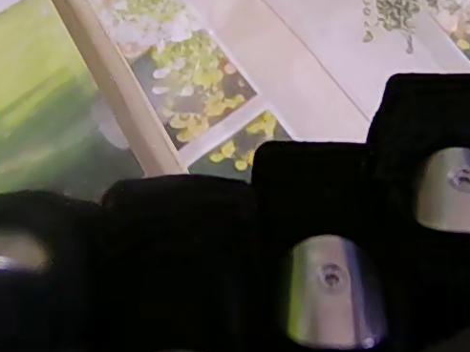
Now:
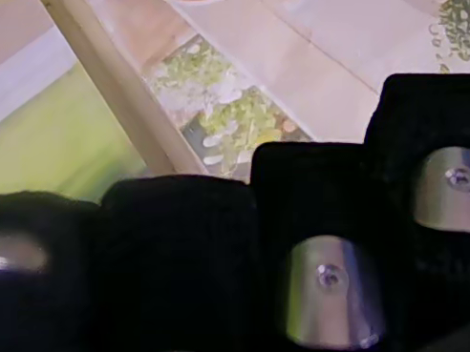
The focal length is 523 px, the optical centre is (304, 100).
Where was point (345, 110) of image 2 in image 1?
[281, 62]
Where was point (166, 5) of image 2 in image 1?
out of view
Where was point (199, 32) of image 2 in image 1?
out of view
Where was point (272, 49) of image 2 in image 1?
out of view
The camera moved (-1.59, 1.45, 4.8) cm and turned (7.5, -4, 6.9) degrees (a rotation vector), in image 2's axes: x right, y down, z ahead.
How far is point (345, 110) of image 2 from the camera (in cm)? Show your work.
In image 1: (281, 62)
Lens distortion: small
Without the rotation = (281, 62) rotated by (-7.5, 4, -6.9) degrees = (317, 131)
Parallax in x = 317 - 345 = -28 px
Pixels from centre = 317 - 304 = 13 px
Depth = (focal length * move right - pixels from centre * move ahead) / parallax = (523 * (-1.59) - 13 * 4.8) / (-28) = (-831.57 - 62.4) / (-28) = -893.97 / (-28) = 31.9 cm
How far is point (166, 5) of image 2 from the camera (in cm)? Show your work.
In image 1: out of view, so can't triangulate
Estimated depth ≈ 37.2 cm
